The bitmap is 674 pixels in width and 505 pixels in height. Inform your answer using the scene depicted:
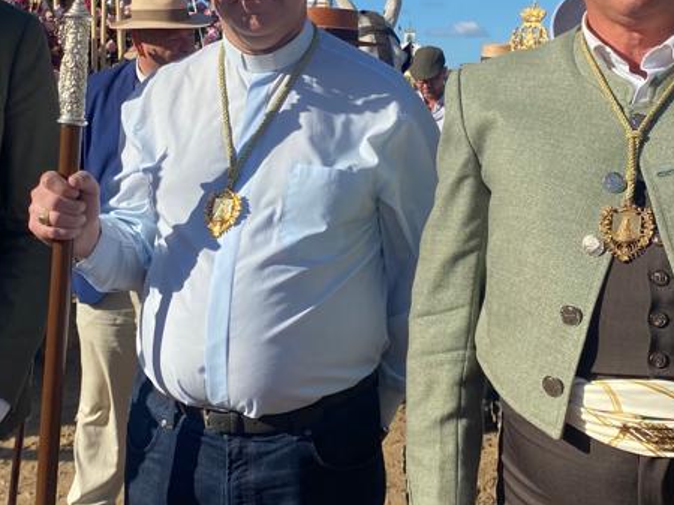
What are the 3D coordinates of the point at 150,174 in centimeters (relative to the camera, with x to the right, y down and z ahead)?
(-47, -20, 245)

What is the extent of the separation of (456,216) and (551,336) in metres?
0.32

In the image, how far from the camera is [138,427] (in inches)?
95.3

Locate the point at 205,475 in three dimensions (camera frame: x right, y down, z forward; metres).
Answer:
(-0.30, 0.49, 2.25)

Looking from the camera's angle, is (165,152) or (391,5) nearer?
(165,152)

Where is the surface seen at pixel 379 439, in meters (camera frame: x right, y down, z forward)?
(0.10, 0.44, 2.43)

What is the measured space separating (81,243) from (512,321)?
945 mm

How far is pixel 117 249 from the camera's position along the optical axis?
2309 millimetres

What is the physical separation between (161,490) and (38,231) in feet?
2.22

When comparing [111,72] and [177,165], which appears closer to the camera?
[177,165]

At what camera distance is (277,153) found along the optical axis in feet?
7.46

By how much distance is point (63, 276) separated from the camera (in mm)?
2165

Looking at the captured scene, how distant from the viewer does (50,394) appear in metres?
2.17

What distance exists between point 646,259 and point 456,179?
0.41 metres

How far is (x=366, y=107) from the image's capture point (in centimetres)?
236

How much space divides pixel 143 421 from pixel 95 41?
18.0 feet

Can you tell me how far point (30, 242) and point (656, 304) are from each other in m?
1.37

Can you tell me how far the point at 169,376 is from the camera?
2279mm

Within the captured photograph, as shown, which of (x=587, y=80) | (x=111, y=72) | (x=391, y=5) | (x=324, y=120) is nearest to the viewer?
(x=587, y=80)

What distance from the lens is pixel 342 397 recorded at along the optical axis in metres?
2.29

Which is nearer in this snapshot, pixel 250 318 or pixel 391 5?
pixel 250 318

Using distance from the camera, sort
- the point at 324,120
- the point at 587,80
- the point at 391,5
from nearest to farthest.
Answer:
the point at 587,80, the point at 324,120, the point at 391,5

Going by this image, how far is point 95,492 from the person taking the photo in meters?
4.44
